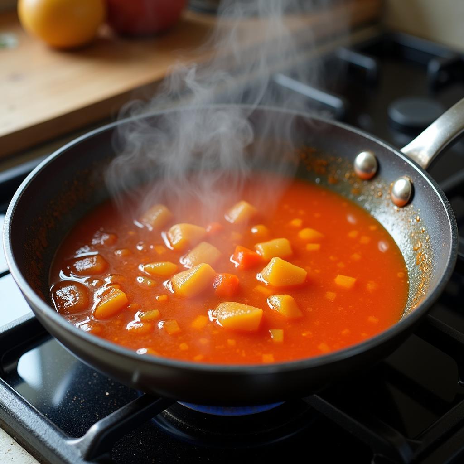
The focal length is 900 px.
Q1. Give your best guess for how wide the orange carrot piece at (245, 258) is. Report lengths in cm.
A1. 1.4 cm

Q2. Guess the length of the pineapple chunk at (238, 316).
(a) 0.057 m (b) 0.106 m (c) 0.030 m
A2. c

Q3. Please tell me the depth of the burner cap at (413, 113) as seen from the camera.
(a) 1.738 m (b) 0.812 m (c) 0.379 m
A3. b

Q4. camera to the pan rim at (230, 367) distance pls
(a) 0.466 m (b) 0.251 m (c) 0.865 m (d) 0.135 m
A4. a

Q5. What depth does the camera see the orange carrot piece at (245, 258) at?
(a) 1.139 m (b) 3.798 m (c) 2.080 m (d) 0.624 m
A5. d

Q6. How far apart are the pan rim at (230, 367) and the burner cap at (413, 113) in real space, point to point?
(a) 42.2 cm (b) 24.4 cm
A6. a

